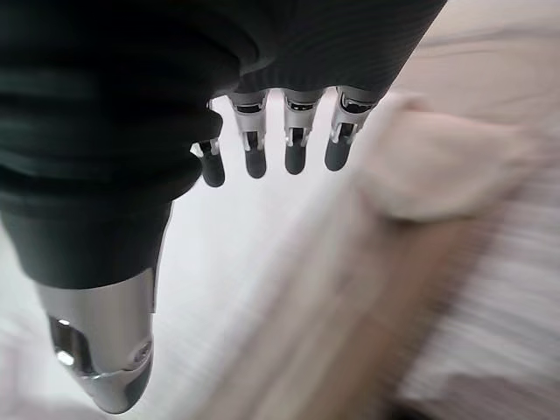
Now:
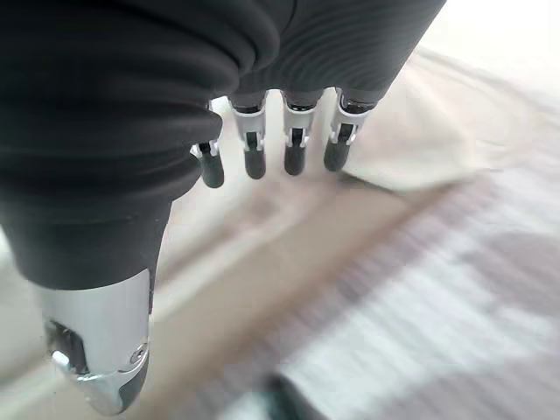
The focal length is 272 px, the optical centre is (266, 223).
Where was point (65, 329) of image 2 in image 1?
on the gripper
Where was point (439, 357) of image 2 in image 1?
out of view
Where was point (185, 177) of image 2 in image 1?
on the gripper
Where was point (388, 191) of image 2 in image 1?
[457, 215]
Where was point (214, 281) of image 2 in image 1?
[346, 364]
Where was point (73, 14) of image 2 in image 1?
on the gripper
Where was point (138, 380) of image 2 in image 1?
on the gripper
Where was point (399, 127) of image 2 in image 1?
[444, 162]
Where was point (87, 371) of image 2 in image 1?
on the gripper
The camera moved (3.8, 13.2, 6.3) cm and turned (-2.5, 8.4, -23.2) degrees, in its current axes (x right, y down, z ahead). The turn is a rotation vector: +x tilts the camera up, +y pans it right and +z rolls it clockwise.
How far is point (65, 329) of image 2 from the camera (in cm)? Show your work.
Same point in image 1: it moves with the camera, so can't triangulate
Depth by eye ≈ 6.0 cm
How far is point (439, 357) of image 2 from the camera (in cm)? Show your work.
Same point in image 1: out of view, so can't triangulate
Depth by eye ≈ 52.8 cm
